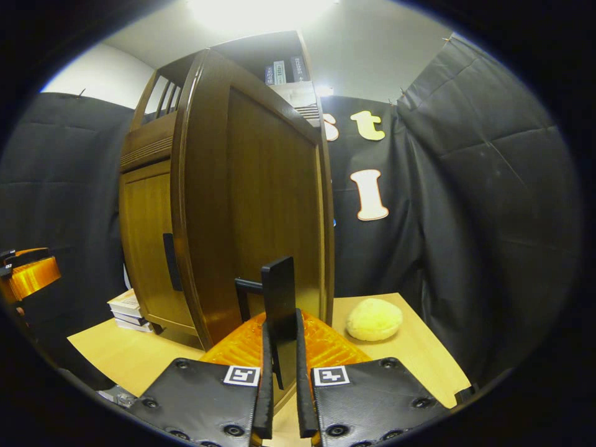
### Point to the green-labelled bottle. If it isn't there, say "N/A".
N/A

### How far is point (376, 246) away from the yellow ball @ (374, 320) in inches? Tell me briefly. If it isn't there, say "N/A".
Estimated: 22 in.

